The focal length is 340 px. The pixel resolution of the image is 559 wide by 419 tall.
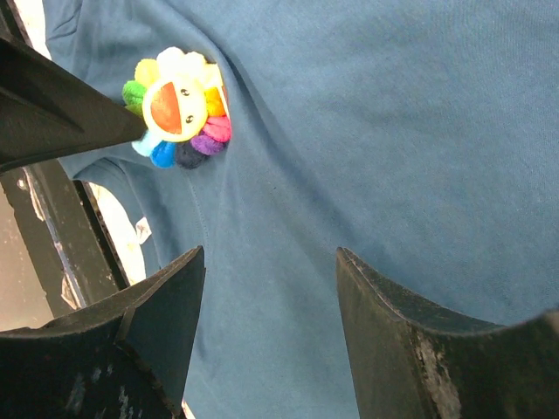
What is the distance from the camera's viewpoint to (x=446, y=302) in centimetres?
16.2

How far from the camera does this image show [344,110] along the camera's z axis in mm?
173

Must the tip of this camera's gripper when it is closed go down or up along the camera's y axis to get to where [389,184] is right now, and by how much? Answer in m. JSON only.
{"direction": "up", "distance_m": 0.033}

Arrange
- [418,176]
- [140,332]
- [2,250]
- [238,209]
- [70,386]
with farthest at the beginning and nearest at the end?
[2,250], [238,209], [418,176], [140,332], [70,386]

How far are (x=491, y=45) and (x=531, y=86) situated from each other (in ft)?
0.076

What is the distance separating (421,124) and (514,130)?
0.036 m

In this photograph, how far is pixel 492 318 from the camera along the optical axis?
153mm

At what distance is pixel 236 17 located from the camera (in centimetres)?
19.7

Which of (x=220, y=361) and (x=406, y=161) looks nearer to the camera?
(x=406, y=161)

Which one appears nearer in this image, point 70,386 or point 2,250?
point 70,386

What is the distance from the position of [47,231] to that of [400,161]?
1.155 feet

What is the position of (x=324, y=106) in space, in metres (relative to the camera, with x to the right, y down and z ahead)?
(0.022, -0.055, 0.178)

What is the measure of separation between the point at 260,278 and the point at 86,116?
0.135m

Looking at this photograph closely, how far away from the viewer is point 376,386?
83 millimetres

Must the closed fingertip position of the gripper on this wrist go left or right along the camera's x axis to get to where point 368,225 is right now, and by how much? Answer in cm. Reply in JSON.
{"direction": "right", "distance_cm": 5.0}

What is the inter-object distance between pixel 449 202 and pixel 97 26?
277 mm

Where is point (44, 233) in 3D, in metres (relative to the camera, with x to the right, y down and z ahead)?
(-0.246, 0.022, 0.351)

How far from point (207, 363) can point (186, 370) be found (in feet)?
0.462

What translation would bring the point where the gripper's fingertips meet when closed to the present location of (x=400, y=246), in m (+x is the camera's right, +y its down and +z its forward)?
(0.064, -0.002, 0.020)

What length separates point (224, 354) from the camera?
23.9 cm

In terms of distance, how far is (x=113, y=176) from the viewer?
0.274 meters

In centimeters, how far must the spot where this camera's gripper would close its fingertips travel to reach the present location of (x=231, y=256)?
8.0

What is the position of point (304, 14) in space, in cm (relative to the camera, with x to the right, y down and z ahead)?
(1.1, -10.3, 17.7)

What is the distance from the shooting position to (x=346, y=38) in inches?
6.59

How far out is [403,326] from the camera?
2.60 inches

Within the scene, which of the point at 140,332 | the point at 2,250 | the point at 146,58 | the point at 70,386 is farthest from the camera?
the point at 2,250
